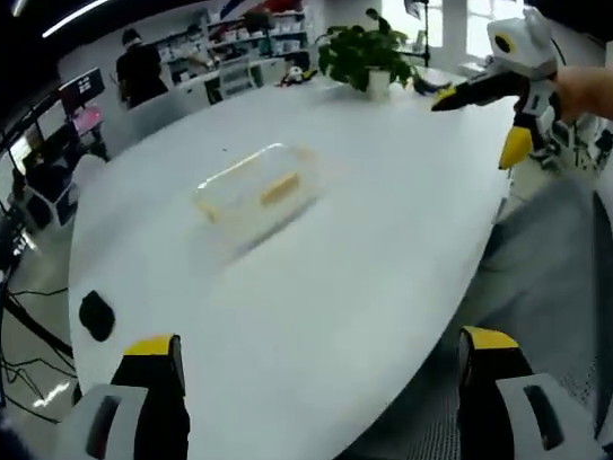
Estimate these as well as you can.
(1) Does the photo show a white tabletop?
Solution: Yes
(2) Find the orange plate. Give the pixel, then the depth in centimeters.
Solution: Orange plate not visible
